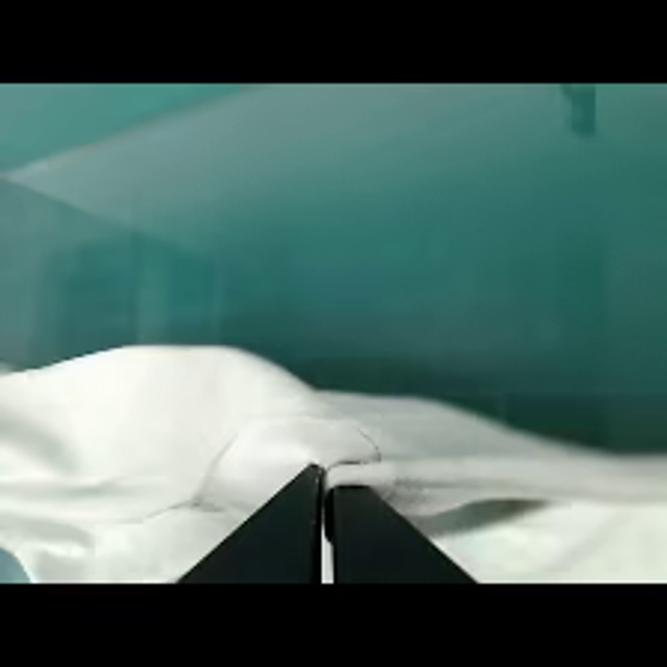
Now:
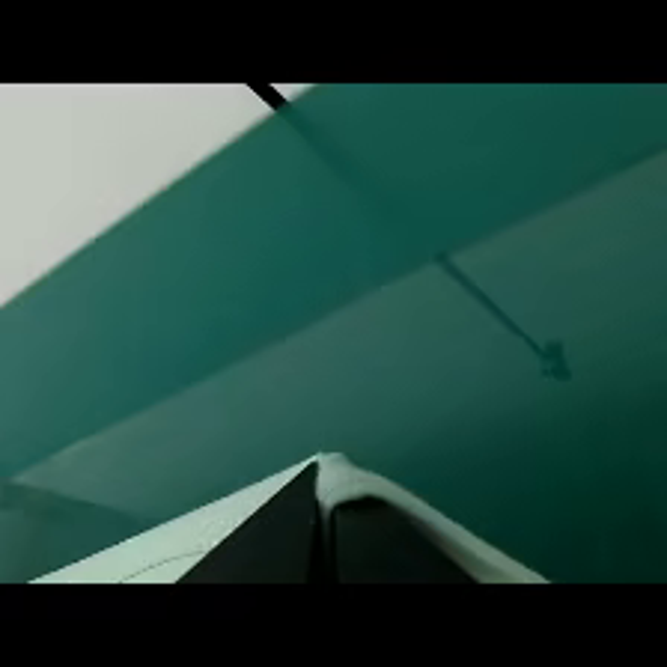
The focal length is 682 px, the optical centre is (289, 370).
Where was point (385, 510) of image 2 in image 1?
on the gripper
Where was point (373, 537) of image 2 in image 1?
on the gripper
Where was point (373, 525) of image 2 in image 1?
on the gripper
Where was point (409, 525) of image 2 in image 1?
on the gripper
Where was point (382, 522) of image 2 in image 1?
on the gripper
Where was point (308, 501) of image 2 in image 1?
on the gripper
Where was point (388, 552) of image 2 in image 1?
on the gripper
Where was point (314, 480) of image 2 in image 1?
on the gripper
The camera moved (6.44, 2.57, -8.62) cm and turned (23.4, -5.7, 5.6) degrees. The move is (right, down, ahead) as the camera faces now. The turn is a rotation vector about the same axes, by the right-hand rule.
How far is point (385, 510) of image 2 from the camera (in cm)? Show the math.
In image 1: it moves with the camera, so can't triangulate
Estimated depth ~ 13.3 cm
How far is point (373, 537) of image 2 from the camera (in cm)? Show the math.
In image 1: it moves with the camera, so can't triangulate
Estimated depth ~ 12.1 cm
